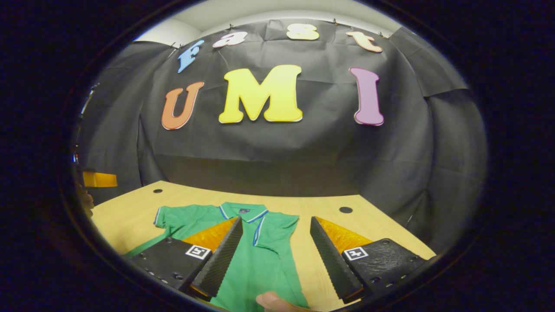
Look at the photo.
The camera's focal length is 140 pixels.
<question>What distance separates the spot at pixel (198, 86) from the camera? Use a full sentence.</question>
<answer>From the lens, the spot at pixel (198, 86) is about 56.0cm away.</answer>
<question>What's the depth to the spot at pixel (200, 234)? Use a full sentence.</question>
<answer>The spot at pixel (200, 234) lies at roughly 9.2cm from the camera.</answer>
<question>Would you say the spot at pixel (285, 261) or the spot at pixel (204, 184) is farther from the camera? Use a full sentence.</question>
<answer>Of the spot at pixel (285, 261) and the spot at pixel (204, 184), the camera is farther from the spot at pixel (204, 184).</answer>
